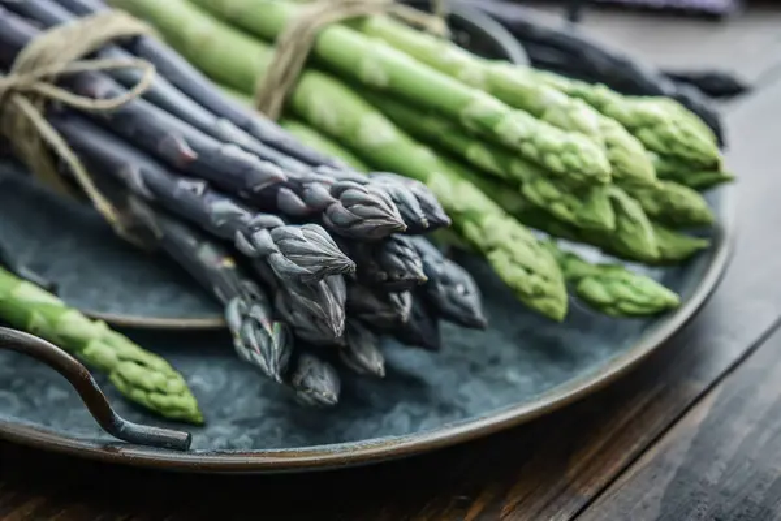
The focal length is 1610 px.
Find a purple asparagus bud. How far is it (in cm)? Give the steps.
Location: (225, 289)
Opposite edges: (134, 197), (287, 366)
Span in the image = √((287 - 134)² + (366 - 197)²) = 228 px
Real span ≈ 6.4 cm
Distance from the camera = focal length × real span / span in the image = 1610 × 6.4 / 228 = 45.2 cm
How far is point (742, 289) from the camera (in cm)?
52.6
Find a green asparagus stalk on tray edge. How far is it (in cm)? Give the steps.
Location: (518, 94)
Opposite edges: (362, 18), (654, 172)
Span in the image = √((654 - 362)² + (172 - 18)²) = 330 px
Real span ≈ 9.8 cm
Distance from the camera = focal length × real span / span in the image = 1610 × 9.8 / 330 = 47.8 cm
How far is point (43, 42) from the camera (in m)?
0.49
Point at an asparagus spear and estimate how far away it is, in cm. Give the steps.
Location: (376, 149)
Opposite edges: (119, 4), (564, 289)
Span in the image = √((564 - 119)² + (289 - 4)²) = 528 px
Real span ≈ 16.0 cm
Distance from the camera = focal length × real span / span in the image = 1610 × 16.0 / 528 = 48.8 cm
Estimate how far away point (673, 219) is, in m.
0.49
